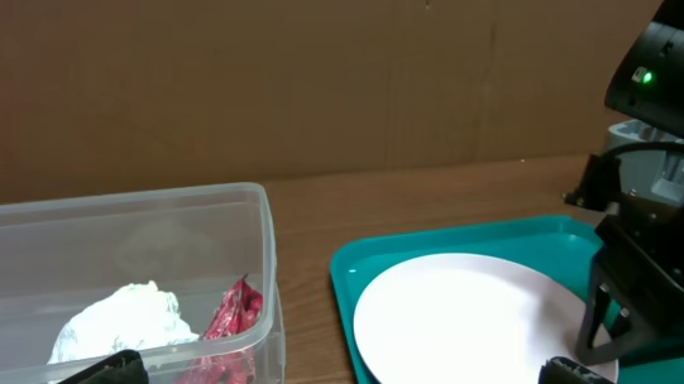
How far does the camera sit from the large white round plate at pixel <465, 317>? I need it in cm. about 33.9 cm
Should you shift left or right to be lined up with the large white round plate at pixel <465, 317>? right
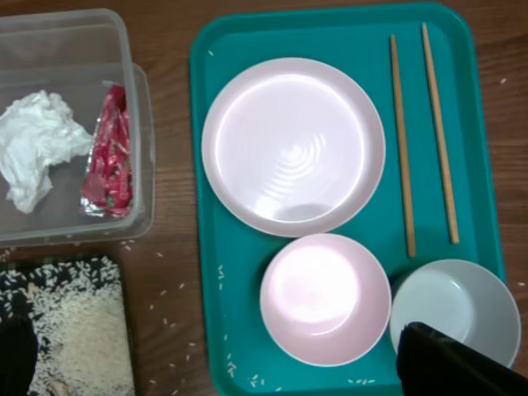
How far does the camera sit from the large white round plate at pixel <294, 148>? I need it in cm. about 40.1 cm
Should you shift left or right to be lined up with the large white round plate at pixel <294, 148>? right
